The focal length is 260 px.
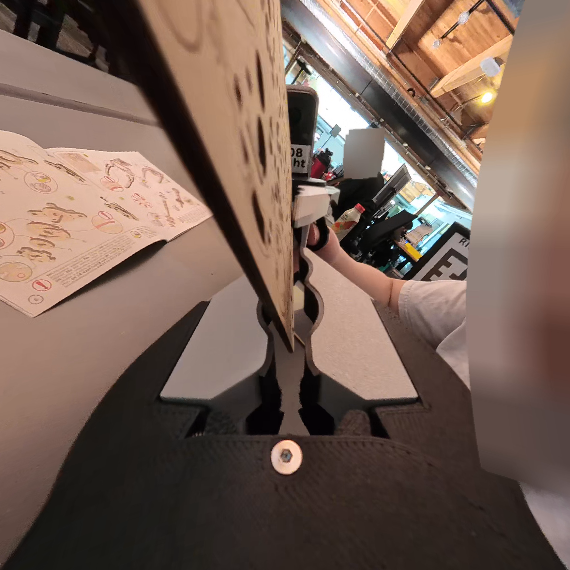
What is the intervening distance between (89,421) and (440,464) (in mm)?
77

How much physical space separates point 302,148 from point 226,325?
0.801 ft

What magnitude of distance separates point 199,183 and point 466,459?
7.2 cm

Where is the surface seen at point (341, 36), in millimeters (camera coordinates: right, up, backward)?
(1081, 4675, -4687)

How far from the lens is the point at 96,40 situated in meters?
2.10

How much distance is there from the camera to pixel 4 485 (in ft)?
0.37

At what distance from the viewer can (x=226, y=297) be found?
99mm

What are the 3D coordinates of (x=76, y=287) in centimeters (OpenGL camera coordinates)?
(-13.9, -0.1, -18.3)

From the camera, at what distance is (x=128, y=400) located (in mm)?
67

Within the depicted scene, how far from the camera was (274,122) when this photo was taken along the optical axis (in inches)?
3.29

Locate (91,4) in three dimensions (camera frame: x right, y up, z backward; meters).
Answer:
(-0.019, 0.028, -0.026)

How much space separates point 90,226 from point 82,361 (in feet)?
0.37

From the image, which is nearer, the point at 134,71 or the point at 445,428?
the point at 134,71

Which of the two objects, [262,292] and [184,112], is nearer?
[184,112]

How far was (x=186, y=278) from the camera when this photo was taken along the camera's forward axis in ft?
0.89

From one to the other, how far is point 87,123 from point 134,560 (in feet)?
1.58

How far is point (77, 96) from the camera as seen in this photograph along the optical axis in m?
0.40

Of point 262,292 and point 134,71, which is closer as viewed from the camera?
point 134,71

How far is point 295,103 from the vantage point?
0.24 metres

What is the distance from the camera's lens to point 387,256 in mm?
4801

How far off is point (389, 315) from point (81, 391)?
0.536 ft
